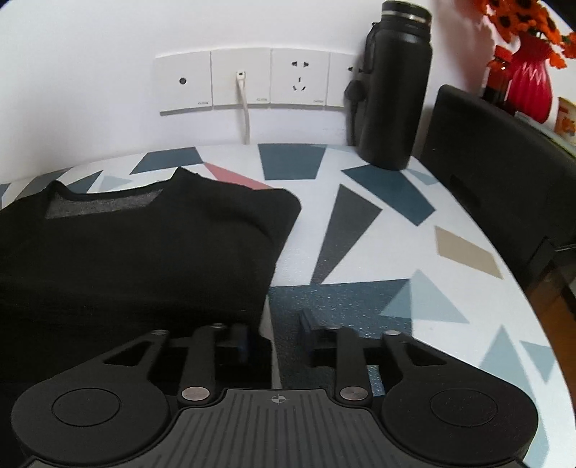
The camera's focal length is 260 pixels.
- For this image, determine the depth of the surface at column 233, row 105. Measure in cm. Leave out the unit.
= 35.1
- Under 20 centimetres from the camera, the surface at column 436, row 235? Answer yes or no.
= no
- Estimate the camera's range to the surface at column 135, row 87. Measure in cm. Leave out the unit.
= 30.9
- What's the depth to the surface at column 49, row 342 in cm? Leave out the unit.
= 12.1
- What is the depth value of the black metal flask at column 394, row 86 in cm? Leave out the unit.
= 26.6
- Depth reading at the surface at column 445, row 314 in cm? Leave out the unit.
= 17.6
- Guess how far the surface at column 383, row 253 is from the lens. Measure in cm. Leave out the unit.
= 22.3
